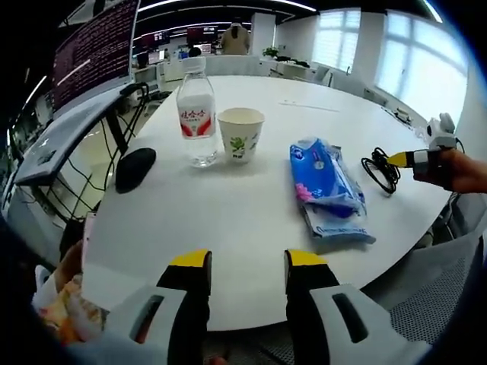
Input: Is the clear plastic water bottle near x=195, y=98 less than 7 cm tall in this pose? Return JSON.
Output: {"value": false}
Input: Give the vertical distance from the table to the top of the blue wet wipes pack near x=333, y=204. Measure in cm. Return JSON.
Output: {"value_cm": 4.7}
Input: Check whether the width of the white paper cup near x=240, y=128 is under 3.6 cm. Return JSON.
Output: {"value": false}
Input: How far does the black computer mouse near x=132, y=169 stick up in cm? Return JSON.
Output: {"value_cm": 3.1}
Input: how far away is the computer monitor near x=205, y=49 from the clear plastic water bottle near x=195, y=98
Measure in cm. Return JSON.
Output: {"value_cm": 355.3}
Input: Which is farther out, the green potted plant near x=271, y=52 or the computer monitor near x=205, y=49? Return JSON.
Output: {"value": "green potted plant"}
